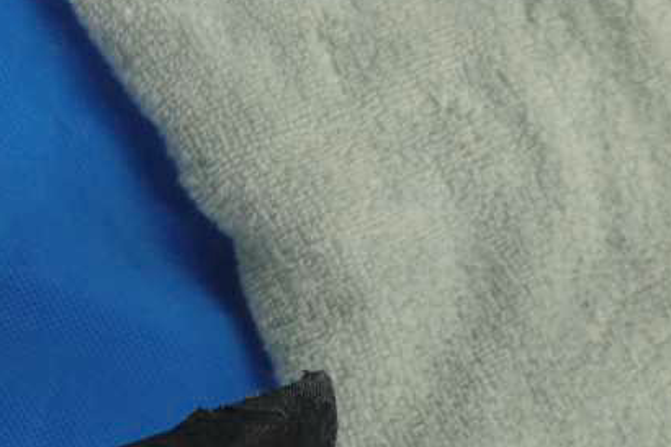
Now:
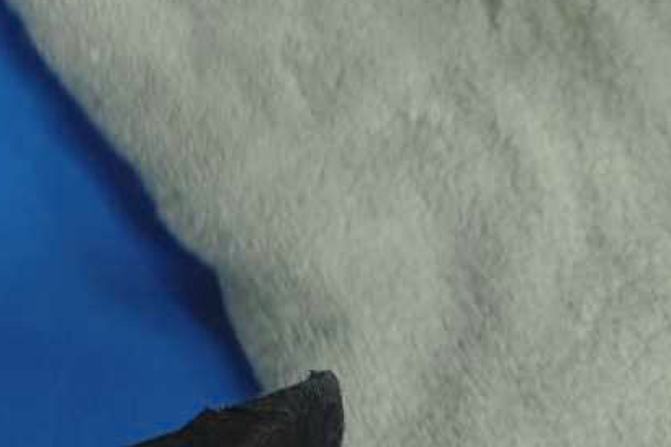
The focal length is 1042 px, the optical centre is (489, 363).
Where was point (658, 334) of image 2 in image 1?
[670, 341]
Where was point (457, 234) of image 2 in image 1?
[478, 225]
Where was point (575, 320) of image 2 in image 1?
[589, 319]
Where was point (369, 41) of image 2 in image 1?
[405, 24]
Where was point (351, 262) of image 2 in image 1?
[371, 244]
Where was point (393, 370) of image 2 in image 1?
[405, 355]
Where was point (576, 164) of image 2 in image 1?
[601, 165]
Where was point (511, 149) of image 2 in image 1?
[538, 144]
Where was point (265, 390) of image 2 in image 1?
[276, 364]
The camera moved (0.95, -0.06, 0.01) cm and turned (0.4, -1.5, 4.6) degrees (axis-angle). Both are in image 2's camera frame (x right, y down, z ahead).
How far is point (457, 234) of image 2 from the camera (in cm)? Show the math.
Match in image 1: (478, 225)
Lens distortion: small
With the camera's turn undone = (478, 225) rotated by (-0.4, 1.5, -4.6) degrees = (495, 233)
Parallax in x = 495 − 457 = 38 px
Pixels from centre = 495 − 489 = 6 px
Depth = (focal length × move right − pixels from centre × move ahead) / parallax = (1042 × 0.95 − 6 × 0.01) / 38 = (989.9 − 0.06) / 38 = 989.84 / 38 = 26.0 cm
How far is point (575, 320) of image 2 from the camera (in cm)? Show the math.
Match in image 1: (589, 319)
Lens distortion: small
With the camera's turn undone = (589, 319) rotated by (-0.4, 1.5, -4.6) degrees = (613, 317)
Parallax in x = 613 − 575 = 38 px
Pixels from centre = 613 − 489 = 124 px
Depth = (focal length × move right − pixels from centre × move ahead) / parallax = (1042 × 0.95 − 124 × 0.01) / 38 = (989.9 − 1.24) / 38 = 988.66 / 38 = 26.0 cm
